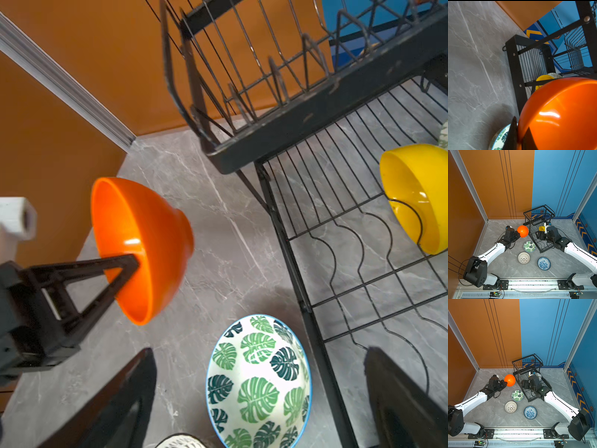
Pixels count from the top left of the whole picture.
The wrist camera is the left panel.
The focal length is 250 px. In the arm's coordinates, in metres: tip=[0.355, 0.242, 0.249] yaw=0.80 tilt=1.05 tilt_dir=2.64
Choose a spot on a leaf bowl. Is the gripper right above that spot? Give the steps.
Leaf bowl: pixel (258, 379)
Where the gripper would land: (352, 372)
Error right in the picture ≈ -0.108 m
Error up in the picture ≈ -0.008 m
Picture right, in the arm's axes = (cos(yaw), sin(yaw)) = (cos(0.80), sin(0.80)) = (0.697, 0.717)
Picture up, in the arm's axes = (-sin(yaw), cos(yaw)) = (-0.717, 0.697)
Move = error right × picture right + error up × picture up = -0.108 × (0.697, 0.717) + (-0.008) × (-0.717, 0.697) = (-0.070, -0.083) m
Target = tip + move = (0.355, 0.242) + (-0.070, -0.083) = (0.285, 0.159) m
Length of the move = √((-0.070)² + (-0.083)²) = 0.109 m
Lined up (within 0.02 m)? 0.109 ≥ 0.02, so no
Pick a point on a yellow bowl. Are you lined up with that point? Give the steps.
Yellow bowl: pixel (429, 193)
Where the gripper would land: (352, 372)
Error right in the picture ≈ 0.100 m
Error up in the picture ≈ 0.122 m
Picture right, in the arm's axes = (cos(yaw), sin(yaw)) = (cos(0.80), sin(0.80)) = (0.697, 0.717)
Picture up, in the arm's axes = (-sin(yaw), cos(yaw)) = (-0.717, 0.697)
Move = error right × picture right + error up × picture up = 0.100 × (0.697, 0.717) + 0.122 × (-0.717, 0.697) = (-0.018, 0.157) m
Target = tip + move = (0.355, 0.242) + (-0.018, 0.157) = (0.337, 0.399) m
Length of the move = √((-0.018)² + 0.157²) = 0.158 m
Lined up (within 0.02 m)? 0.158 ≥ 0.02, so no
